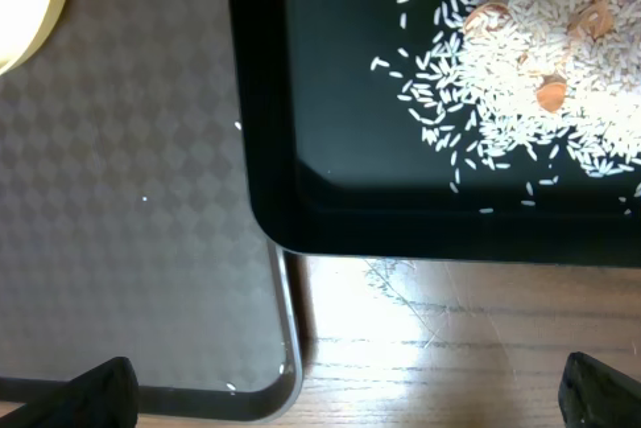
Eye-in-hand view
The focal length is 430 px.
measured fingertip distance to the black tray at (351, 197)	14 cm.
